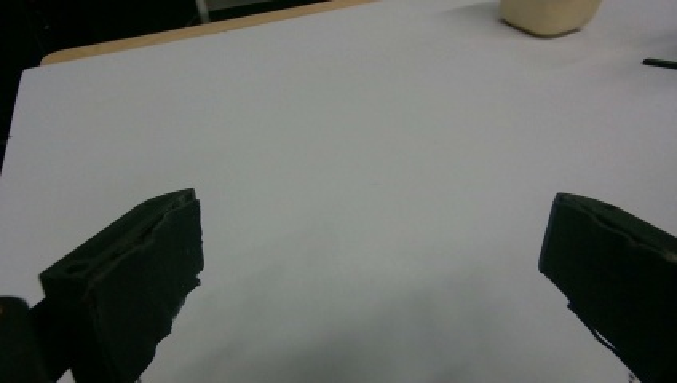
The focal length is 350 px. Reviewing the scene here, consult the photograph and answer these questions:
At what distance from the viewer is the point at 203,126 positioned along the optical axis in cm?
26.7

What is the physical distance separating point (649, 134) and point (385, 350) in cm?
26.2

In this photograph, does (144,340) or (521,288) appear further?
(521,288)

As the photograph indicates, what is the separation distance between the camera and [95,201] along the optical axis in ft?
0.697

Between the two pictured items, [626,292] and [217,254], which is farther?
[217,254]

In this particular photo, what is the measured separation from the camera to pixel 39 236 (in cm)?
19.4

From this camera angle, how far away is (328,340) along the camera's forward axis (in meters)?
0.153

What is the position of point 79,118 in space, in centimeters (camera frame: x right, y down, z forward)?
(-20.9, -5.9, 27.7)

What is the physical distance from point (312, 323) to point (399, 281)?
0.156 feet

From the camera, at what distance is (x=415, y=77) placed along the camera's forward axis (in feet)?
1.053

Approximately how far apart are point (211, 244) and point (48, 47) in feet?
4.702

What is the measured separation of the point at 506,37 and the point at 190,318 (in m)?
0.413

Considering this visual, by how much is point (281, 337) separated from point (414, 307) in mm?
62

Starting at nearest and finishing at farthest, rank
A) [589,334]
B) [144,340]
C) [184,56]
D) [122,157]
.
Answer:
[144,340]
[589,334]
[122,157]
[184,56]

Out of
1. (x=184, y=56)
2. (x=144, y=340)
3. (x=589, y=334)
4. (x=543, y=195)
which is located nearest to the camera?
(x=144, y=340)

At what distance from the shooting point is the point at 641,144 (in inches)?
9.80

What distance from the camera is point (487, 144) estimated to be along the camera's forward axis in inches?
9.85

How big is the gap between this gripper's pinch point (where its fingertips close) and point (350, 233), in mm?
82

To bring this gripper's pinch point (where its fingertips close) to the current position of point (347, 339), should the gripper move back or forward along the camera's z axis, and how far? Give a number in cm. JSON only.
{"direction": "forward", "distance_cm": 3.9}

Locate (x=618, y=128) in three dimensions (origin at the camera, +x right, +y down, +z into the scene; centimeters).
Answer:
(21.4, -4.9, 26.2)

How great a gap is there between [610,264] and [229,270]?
15.7 cm

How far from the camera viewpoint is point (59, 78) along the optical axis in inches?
12.76

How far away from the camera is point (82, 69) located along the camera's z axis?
1.108ft

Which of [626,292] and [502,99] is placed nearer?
[626,292]

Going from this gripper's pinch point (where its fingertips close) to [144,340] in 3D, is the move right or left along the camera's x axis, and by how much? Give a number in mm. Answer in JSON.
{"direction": "left", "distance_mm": 46}

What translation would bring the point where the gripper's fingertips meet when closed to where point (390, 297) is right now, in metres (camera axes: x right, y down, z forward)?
(0.015, 0.043, 0.053)

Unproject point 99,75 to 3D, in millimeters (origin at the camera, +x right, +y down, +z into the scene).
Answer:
(-228, -111, 329)
